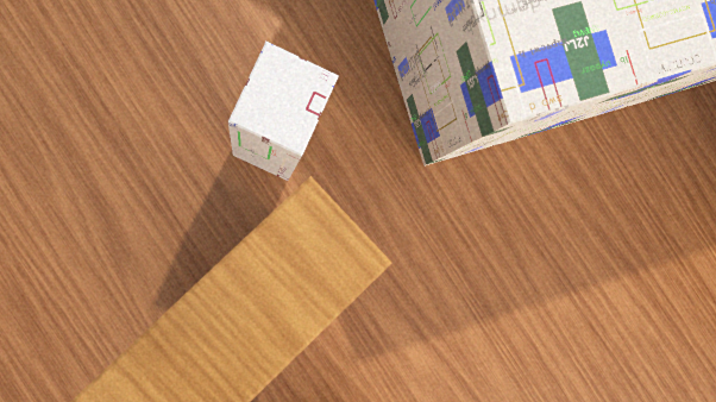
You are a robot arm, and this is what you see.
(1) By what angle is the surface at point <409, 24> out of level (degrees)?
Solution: 90
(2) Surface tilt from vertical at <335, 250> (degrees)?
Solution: 90
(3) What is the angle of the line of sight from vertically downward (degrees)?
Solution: 11
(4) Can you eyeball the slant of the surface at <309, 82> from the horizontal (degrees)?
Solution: 0
